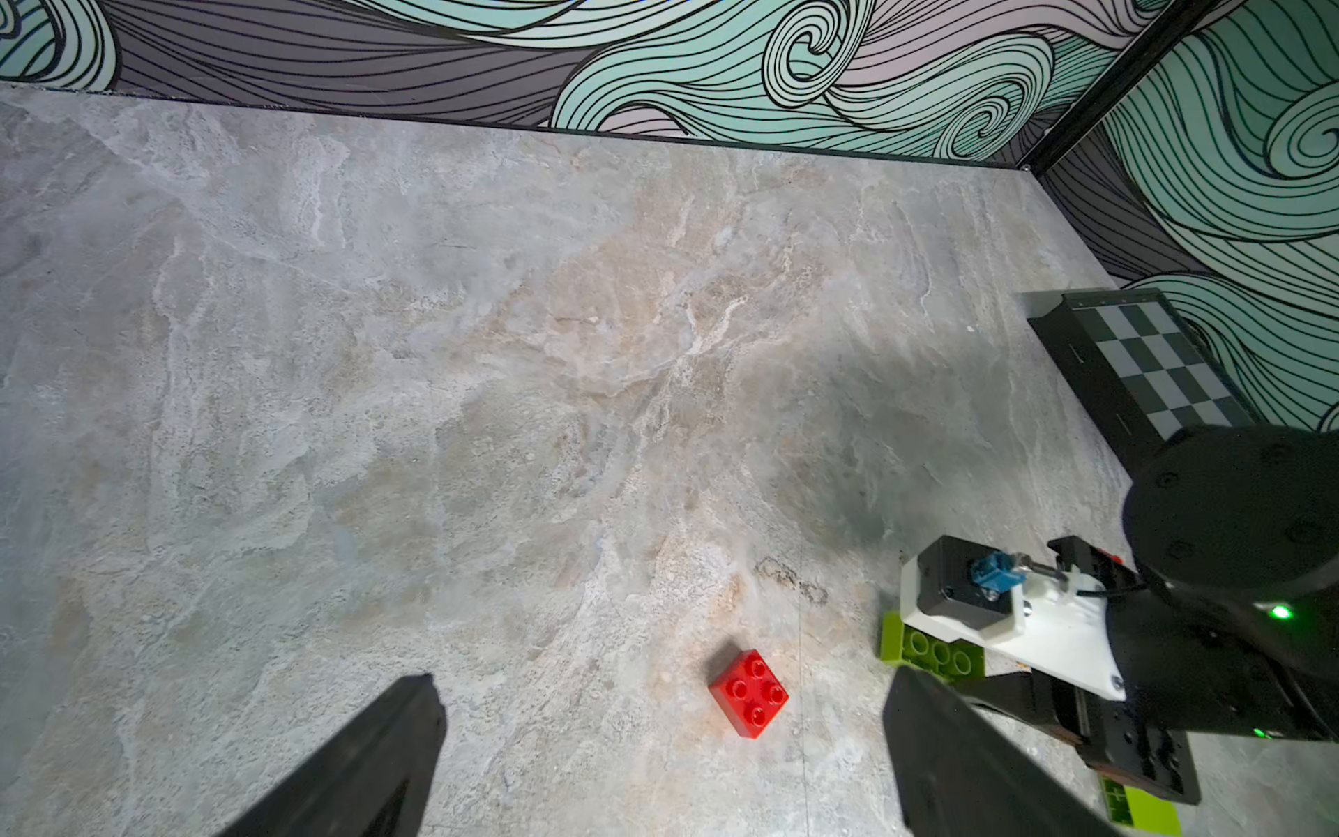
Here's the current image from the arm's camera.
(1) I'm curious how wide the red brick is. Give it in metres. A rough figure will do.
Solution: About 0.04 m
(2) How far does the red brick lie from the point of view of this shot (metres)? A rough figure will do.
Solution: About 0.27 m
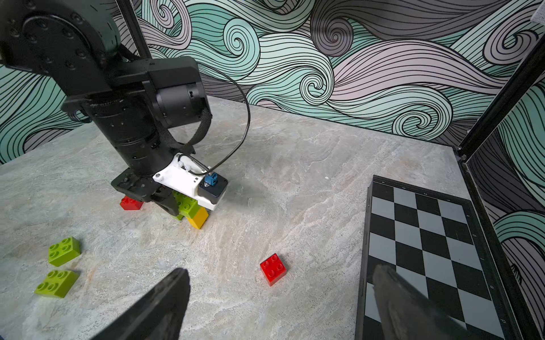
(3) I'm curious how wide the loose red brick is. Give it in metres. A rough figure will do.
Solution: About 0.03 m
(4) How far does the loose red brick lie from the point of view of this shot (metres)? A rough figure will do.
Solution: About 0.30 m
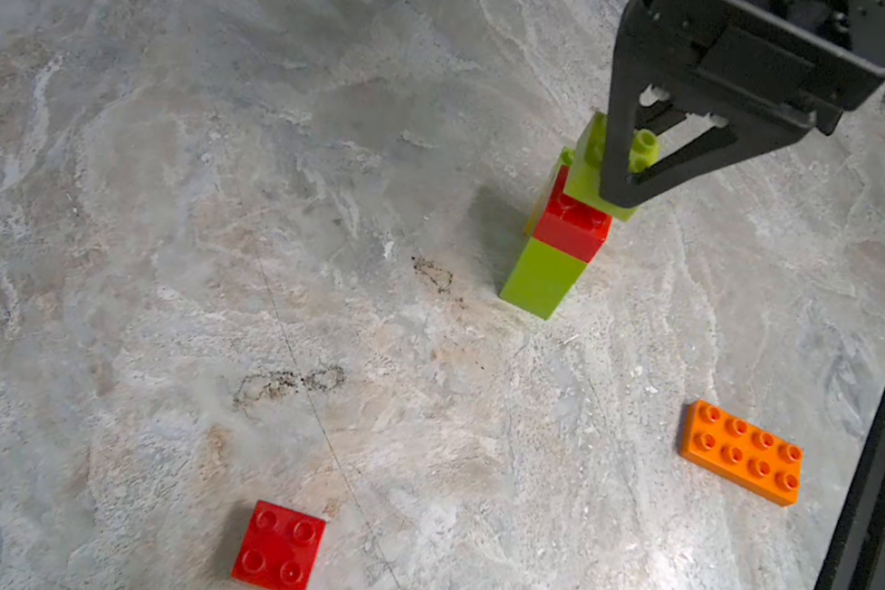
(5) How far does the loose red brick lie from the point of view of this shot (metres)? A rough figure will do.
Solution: About 0.26 m
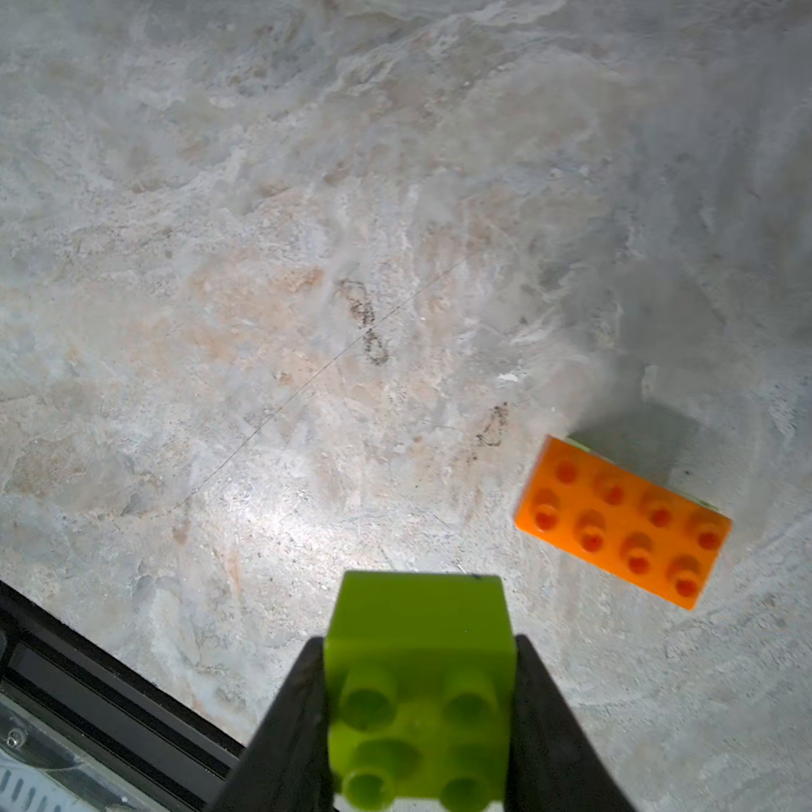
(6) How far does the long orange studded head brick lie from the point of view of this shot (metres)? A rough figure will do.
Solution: About 0.15 m
